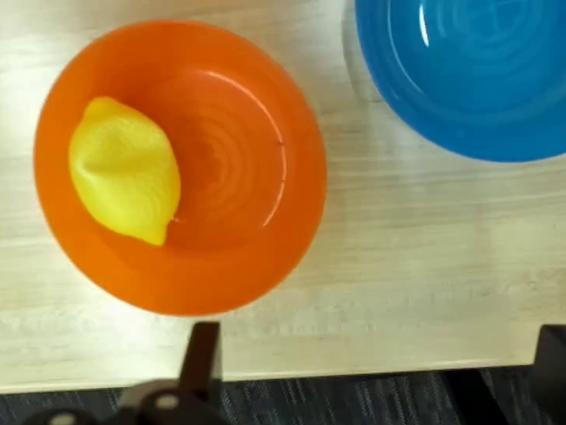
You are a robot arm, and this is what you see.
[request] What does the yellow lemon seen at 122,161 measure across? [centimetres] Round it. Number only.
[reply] 5
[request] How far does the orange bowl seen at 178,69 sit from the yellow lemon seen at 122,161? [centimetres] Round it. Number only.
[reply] 5
